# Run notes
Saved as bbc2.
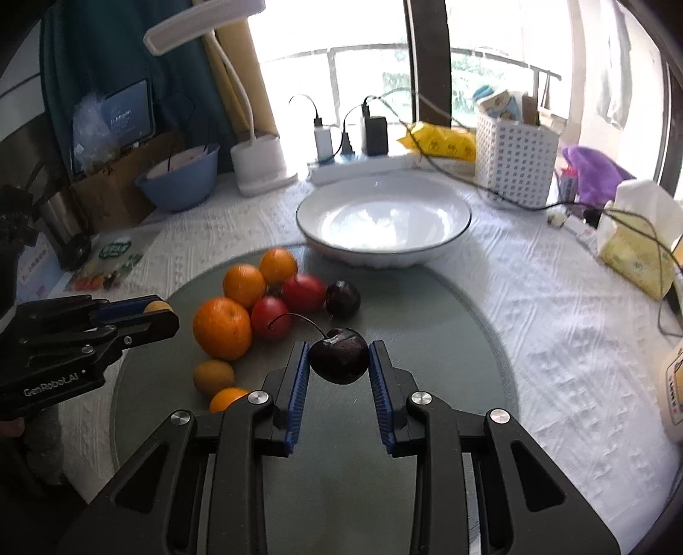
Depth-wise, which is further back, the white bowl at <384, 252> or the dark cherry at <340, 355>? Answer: the white bowl
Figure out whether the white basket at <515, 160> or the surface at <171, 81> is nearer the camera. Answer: the white basket at <515, 160>
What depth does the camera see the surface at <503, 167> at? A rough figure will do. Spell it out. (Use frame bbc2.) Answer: twenty-five centimetres
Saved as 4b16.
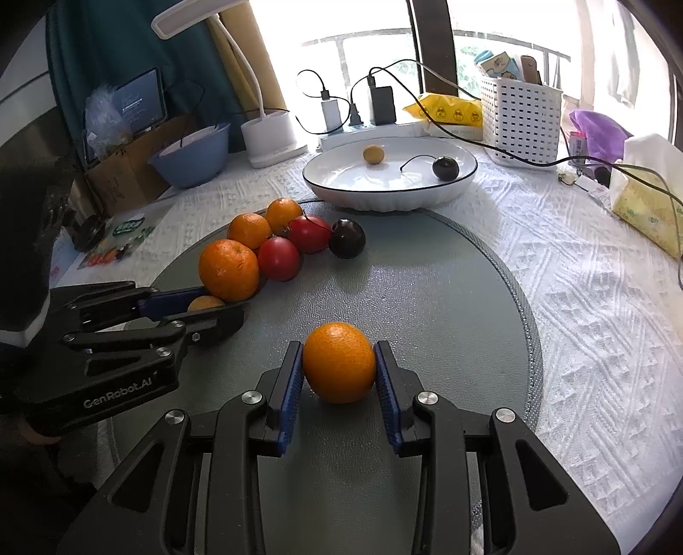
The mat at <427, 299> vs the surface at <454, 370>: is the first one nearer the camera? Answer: no
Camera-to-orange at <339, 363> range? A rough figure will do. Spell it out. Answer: ten centimetres
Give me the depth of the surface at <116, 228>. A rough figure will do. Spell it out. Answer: thirty-five centimetres
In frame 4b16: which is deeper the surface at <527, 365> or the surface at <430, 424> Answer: the surface at <527, 365>
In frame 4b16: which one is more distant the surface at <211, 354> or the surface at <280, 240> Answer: the surface at <280, 240>
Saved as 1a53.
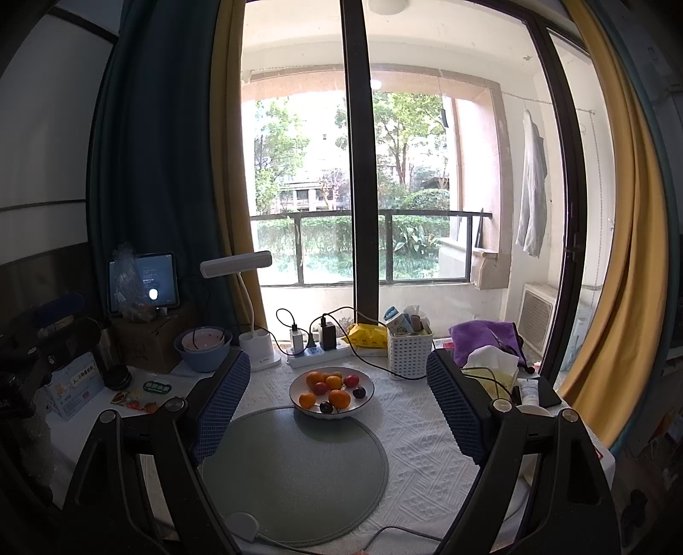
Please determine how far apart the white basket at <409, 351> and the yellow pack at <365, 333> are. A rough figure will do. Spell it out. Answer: sixteen centimetres
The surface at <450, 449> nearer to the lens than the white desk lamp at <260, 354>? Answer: yes
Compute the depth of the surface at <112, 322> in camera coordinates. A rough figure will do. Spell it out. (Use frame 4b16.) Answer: twelve centimetres
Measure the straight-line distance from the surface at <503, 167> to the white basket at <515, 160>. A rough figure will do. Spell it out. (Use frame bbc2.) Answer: two centimetres
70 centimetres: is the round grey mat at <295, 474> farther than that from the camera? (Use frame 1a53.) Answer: no
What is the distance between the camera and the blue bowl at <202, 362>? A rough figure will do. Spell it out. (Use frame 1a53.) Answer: fifty-seven centimetres
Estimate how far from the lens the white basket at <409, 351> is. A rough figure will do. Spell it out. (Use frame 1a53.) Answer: fifty-five centimetres
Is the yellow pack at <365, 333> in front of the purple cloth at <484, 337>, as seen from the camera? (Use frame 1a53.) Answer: no
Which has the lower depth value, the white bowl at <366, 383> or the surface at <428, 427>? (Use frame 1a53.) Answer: the surface at <428, 427>
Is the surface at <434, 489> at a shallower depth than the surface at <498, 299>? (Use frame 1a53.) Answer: yes
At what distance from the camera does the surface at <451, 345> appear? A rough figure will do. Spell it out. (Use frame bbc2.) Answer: sixteen centimetres
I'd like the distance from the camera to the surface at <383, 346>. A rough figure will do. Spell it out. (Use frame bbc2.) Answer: eleven centimetres
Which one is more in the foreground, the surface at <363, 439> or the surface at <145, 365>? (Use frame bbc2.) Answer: the surface at <363, 439>
